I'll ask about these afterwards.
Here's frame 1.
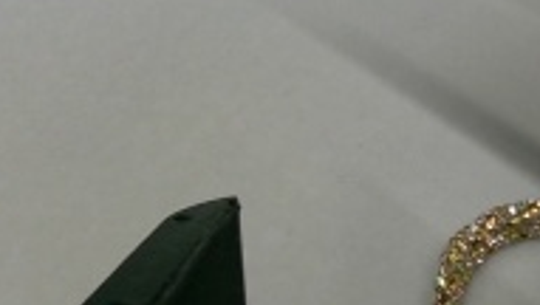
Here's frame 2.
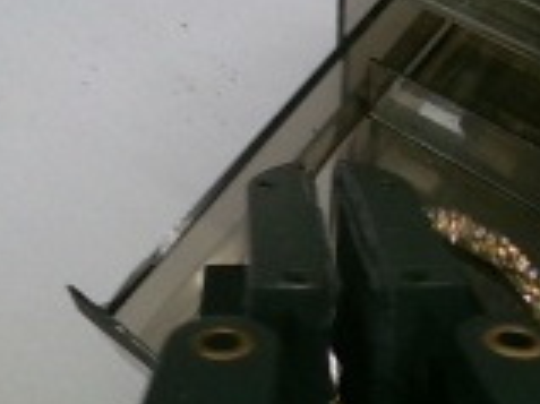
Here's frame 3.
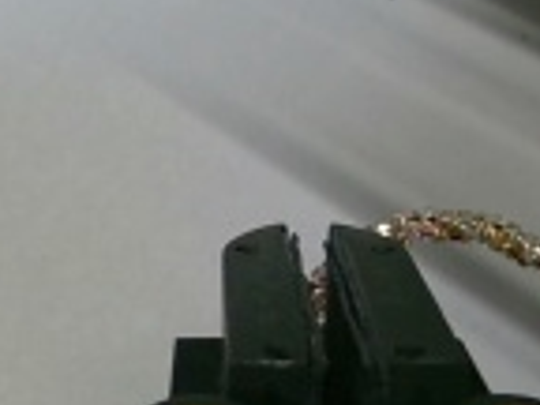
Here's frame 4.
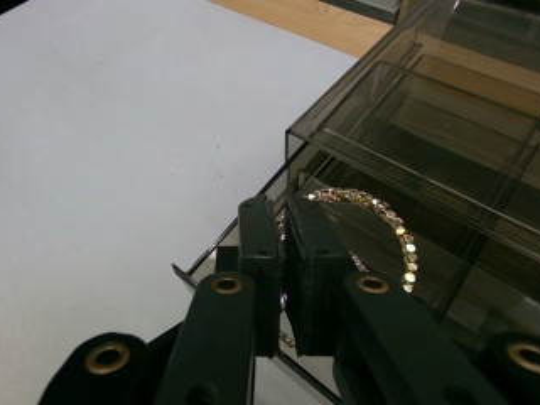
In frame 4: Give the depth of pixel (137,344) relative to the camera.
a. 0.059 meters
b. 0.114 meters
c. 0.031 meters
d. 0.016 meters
a.

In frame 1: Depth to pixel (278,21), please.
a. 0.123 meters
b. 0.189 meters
b.

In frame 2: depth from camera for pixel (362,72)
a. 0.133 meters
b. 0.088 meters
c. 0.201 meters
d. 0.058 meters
a.

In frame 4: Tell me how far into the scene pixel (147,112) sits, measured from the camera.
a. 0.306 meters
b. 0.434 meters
a.

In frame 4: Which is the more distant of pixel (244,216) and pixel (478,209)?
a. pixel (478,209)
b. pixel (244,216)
a.

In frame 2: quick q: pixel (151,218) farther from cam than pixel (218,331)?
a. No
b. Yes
b.

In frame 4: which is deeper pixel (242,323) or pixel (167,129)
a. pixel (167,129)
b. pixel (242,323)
a.

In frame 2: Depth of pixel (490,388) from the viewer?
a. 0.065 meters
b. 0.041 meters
a.

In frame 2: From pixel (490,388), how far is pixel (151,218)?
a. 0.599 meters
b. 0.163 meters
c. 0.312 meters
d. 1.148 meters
b.

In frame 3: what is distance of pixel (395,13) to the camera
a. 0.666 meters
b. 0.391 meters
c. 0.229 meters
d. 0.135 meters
c.

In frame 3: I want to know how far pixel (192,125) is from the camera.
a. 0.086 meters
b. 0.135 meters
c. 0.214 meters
c.

